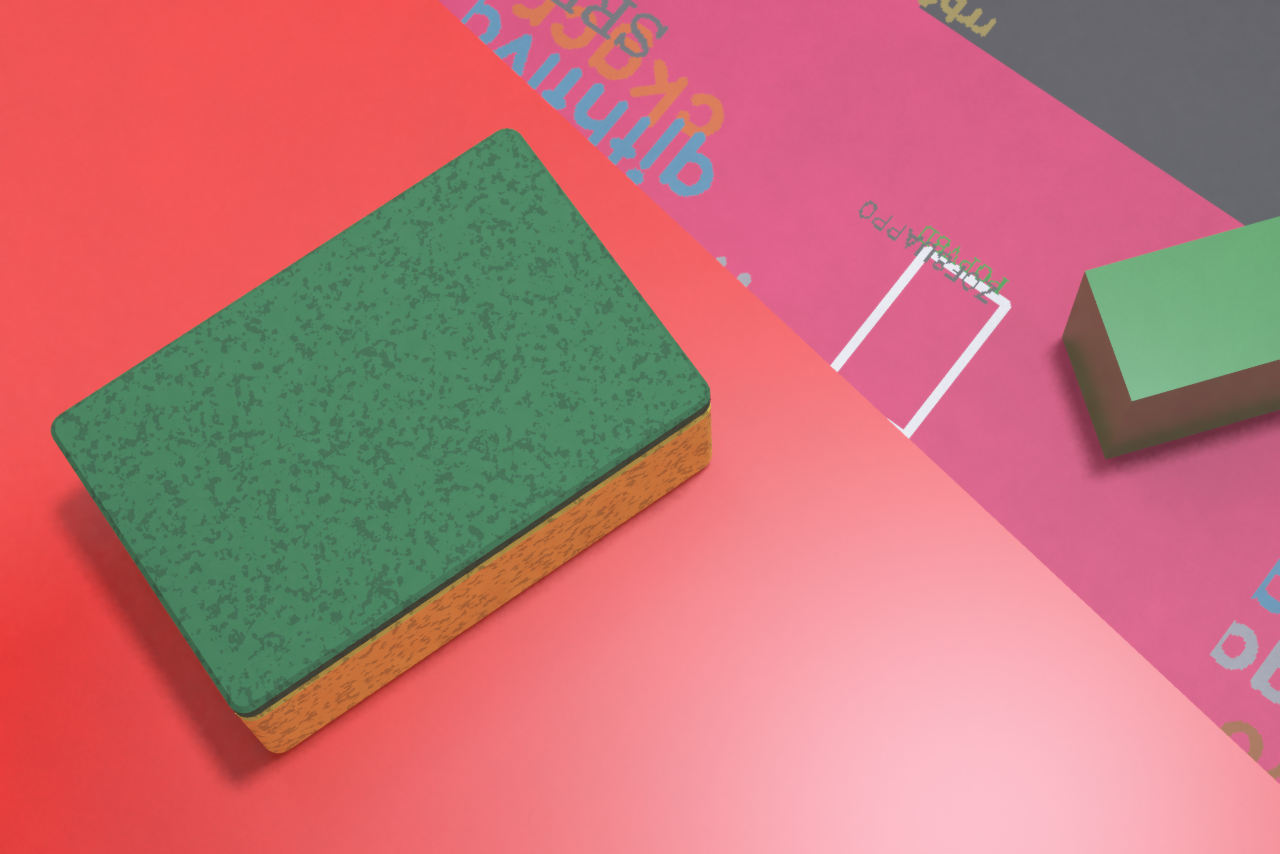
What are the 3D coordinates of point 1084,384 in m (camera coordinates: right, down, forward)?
(0.087, -0.008, 0.526)

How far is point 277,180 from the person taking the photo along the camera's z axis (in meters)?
0.550

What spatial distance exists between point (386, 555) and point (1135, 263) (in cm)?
14.9

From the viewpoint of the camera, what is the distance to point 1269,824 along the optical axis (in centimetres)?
50.3

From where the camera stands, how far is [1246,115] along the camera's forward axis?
54.7 cm

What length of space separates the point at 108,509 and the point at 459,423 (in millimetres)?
66

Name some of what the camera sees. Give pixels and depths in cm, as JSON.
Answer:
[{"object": "sponge", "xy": [390, 438], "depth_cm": 48.9}]

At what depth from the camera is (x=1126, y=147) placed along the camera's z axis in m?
0.546

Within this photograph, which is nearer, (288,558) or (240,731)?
(288,558)

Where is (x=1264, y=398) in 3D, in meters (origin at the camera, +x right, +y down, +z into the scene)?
(0.120, -0.005, 0.516)

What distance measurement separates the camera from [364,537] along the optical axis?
483mm

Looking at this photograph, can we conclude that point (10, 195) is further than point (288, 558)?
Yes

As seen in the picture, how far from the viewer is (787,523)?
524mm

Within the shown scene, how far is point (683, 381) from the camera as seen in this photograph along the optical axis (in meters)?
0.490

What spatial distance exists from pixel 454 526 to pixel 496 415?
0.073 ft

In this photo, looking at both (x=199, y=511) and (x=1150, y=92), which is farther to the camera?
(x=1150, y=92)

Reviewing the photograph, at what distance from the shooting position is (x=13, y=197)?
55.0cm

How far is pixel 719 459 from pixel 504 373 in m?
0.057
